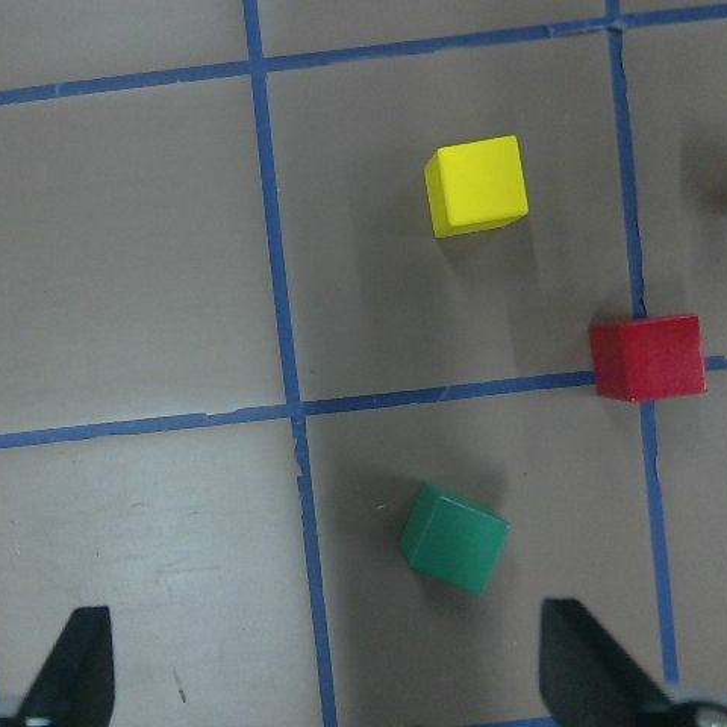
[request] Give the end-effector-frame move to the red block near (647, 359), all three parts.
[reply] Right by 21.9 cm; up by 3.1 cm; forward by 27.7 cm
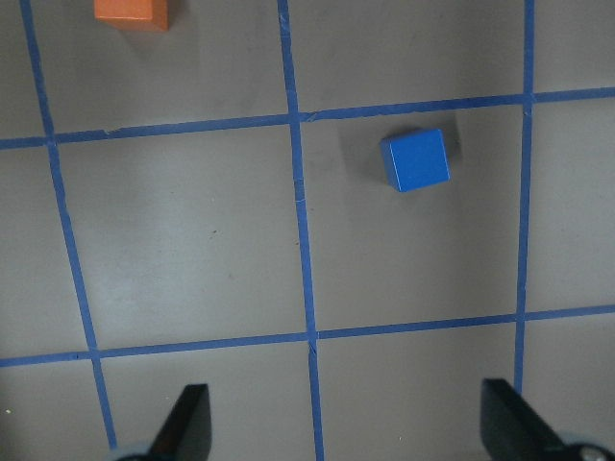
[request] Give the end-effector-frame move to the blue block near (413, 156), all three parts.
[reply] Right by 8.3 cm; up by 9.8 cm; forward by 26.2 cm
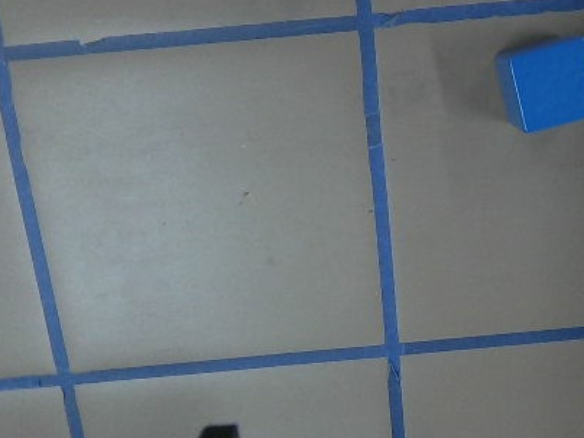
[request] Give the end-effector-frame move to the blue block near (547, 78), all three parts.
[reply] Right by 8.3 cm; up by 9.9 cm; forward by 26.2 cm
